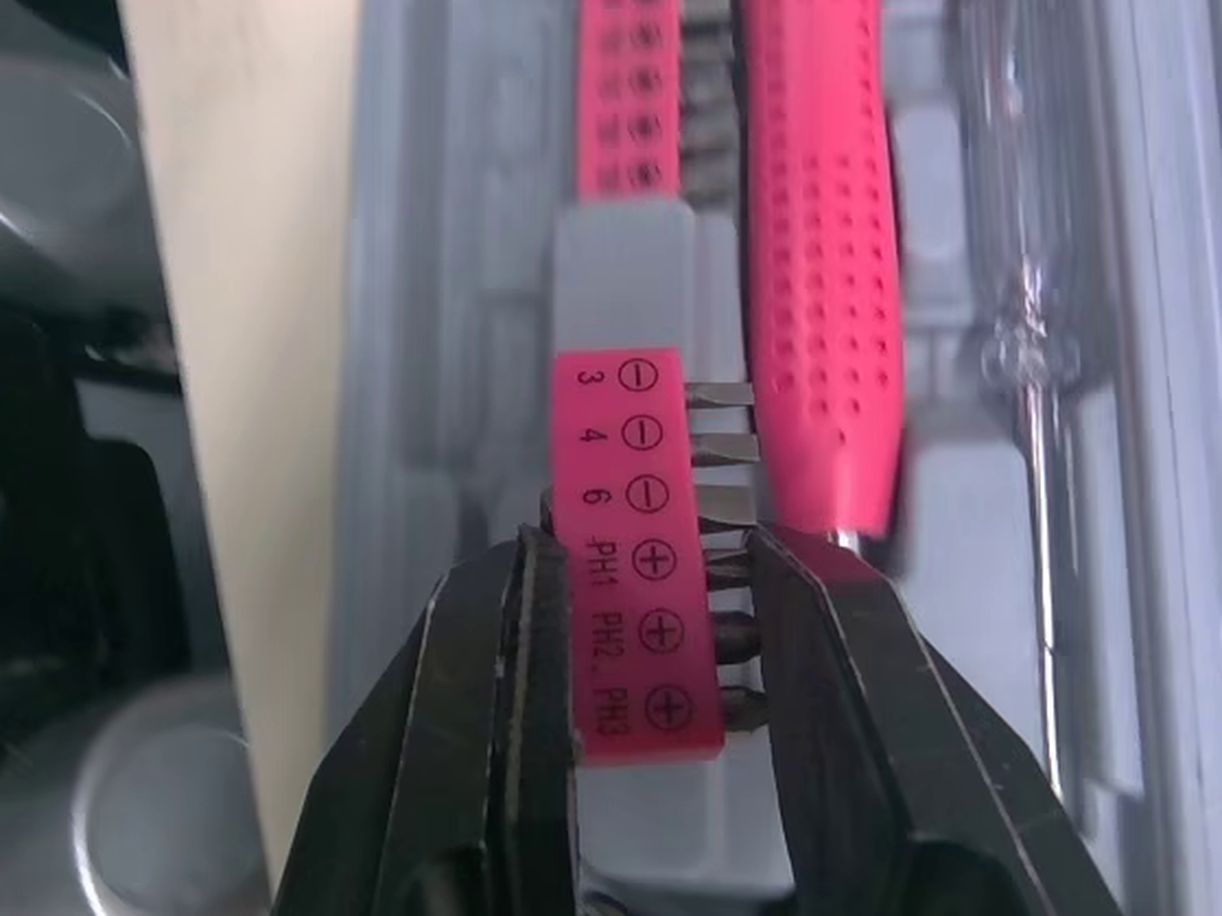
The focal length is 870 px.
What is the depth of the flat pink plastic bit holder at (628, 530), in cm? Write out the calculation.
Actual span ≈ 4.7 cm
Edge pixels: (608, 351), (654, 762)
Apparent span = √((654 − 608)² + (762 − 351)²) = 414 px
Distance from the camera = focal length × actual span / apparent span = 870 × 4.7 / 414 = 9.9 cm
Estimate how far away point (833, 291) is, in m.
0.119
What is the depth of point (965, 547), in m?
0.121
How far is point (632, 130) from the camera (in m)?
0.129
